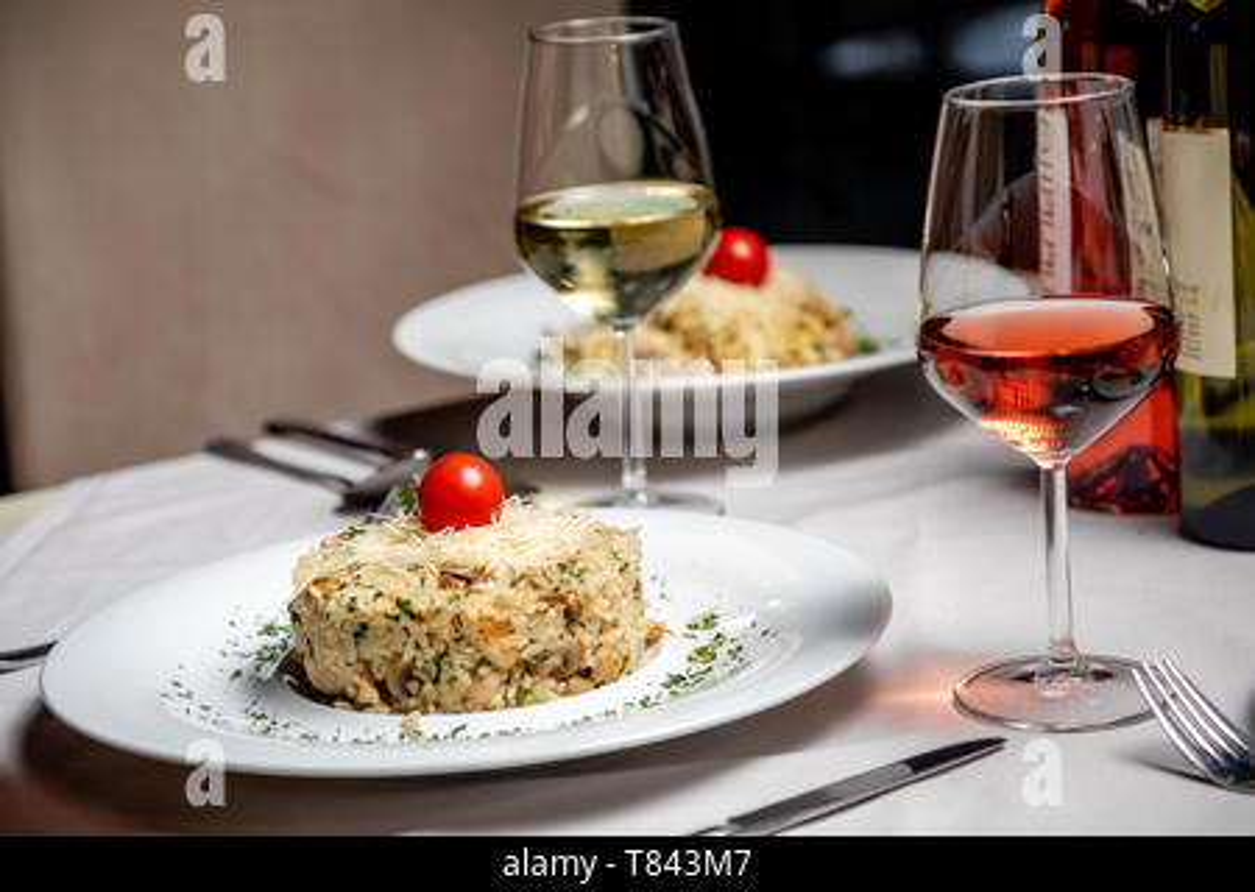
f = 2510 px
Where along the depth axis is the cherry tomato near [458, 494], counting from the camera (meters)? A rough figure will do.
0.83
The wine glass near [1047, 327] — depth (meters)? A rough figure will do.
0.77
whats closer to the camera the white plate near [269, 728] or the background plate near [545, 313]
white plate
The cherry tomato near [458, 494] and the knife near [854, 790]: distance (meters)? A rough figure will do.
0.18
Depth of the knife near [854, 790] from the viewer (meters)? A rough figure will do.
0.73
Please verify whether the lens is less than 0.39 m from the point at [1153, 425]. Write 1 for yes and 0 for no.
0
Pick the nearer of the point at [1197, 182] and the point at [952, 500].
point at [1197, 182]
